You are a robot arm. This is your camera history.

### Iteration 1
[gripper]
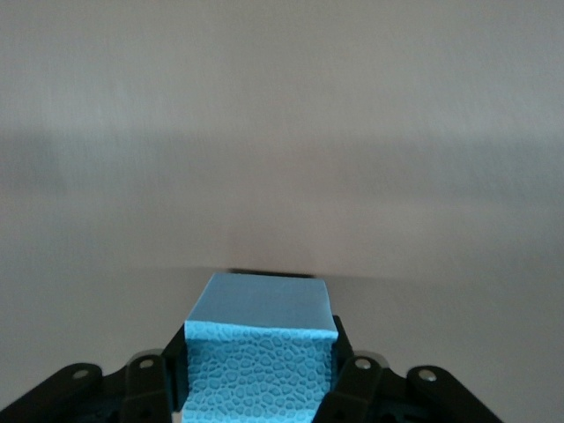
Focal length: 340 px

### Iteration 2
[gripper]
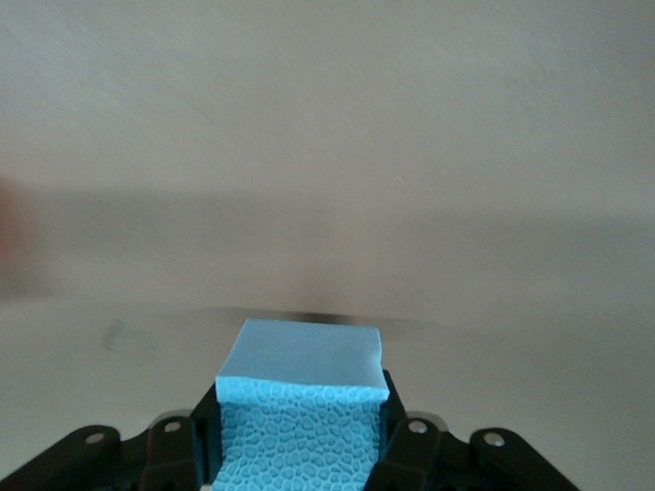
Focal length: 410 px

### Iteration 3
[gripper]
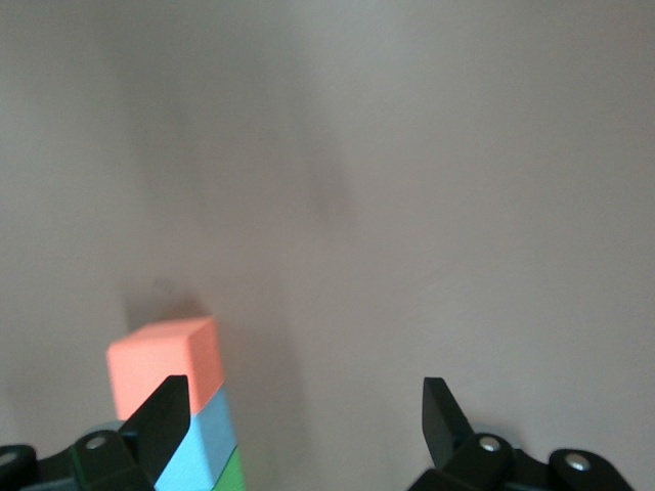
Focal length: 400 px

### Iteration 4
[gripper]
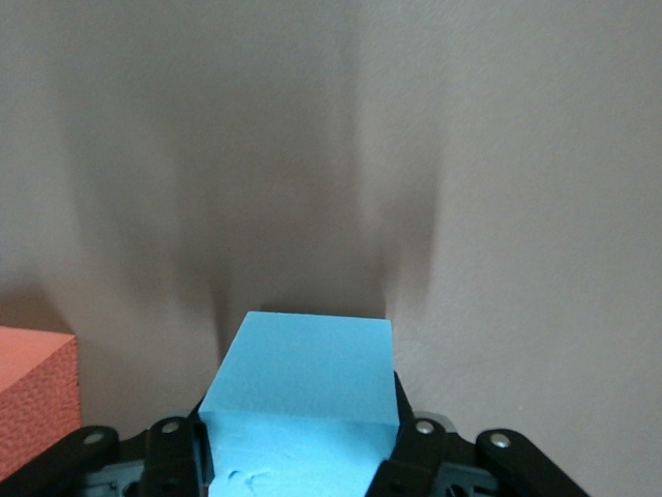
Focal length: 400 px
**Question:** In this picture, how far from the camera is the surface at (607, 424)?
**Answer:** Depth: 18.7 centimeters.

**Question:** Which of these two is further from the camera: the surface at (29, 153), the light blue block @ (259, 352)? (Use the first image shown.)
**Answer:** The surface at (29, 153) is more distant.

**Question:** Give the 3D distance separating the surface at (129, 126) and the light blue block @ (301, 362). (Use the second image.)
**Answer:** Looks like 13.7 centimeters.

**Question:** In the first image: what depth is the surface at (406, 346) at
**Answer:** Its depth is about 19.9 centimeters.

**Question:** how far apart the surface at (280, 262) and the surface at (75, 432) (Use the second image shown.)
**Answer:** 11.4 centimeters

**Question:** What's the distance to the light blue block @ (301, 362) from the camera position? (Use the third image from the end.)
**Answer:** Roughly 14.2 centimeters from the viewpoint.

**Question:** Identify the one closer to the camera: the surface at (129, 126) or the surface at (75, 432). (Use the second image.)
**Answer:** The surface at (75, 432), it seems.

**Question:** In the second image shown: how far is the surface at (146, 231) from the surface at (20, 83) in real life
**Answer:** Roughly 8.6 centimeters in a straight line.

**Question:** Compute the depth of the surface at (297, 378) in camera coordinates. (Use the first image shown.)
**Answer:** About 12.9 centimeters from the camera.

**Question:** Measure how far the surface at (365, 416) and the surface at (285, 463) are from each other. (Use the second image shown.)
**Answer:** 2.8 centimeters

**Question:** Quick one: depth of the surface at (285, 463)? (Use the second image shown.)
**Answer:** Its depth is about 12.6 centimeters.

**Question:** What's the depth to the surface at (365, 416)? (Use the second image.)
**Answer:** The surface at (365, 416) sits about 12.9 centimeters away.

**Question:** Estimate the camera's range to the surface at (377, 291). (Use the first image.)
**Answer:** Roughly 19.3 centimeters.

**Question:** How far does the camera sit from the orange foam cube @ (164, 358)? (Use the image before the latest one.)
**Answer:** Looks like 28.8 centimeters.

